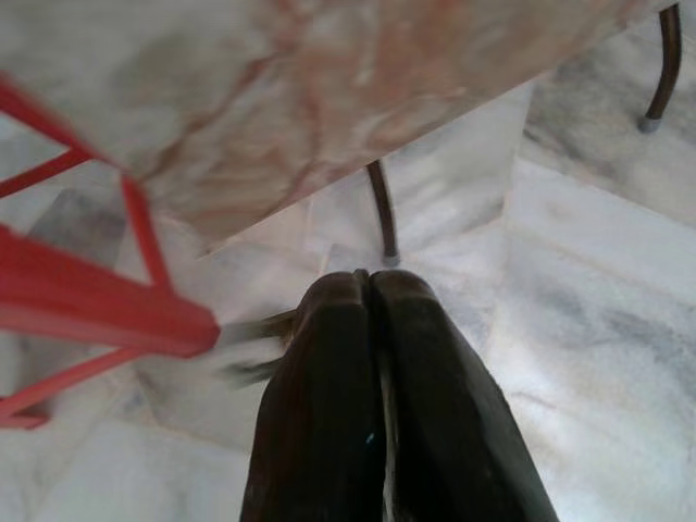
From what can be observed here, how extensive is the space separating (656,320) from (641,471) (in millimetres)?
212

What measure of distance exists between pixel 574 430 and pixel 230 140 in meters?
0.601

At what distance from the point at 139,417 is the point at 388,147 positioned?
1.809ft

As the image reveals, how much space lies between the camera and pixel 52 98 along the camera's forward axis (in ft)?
0.758

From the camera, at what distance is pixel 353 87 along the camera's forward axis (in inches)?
13.54

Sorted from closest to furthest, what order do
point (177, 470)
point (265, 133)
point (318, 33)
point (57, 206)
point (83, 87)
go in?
point (83, 87) → point (318, 33) → point (265, 133) → point (177, 470) → point (57, 206)

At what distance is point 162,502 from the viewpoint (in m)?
0.633

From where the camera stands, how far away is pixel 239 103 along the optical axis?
0.299 metres

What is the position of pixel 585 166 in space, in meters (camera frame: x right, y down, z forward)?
(0.403, -0.148, 0.707)

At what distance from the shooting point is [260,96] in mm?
303

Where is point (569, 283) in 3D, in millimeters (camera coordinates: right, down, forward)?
(350, 40, 660)

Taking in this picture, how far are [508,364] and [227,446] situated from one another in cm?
43.1

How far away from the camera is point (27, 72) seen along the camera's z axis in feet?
0.699

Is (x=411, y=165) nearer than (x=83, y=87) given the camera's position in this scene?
No

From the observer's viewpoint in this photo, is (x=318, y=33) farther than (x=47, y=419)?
No

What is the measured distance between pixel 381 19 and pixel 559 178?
20.85 inches

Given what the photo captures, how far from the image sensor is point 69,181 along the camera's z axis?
33.02 inches

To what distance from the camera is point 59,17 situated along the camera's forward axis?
19.9cm

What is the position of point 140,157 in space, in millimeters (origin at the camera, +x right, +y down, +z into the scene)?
(-136, -68, 300)

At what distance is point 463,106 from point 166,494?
0.657 metres

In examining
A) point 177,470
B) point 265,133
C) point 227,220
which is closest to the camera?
point 265,133

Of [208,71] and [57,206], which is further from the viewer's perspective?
[57,206]

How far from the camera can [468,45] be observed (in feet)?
1.197
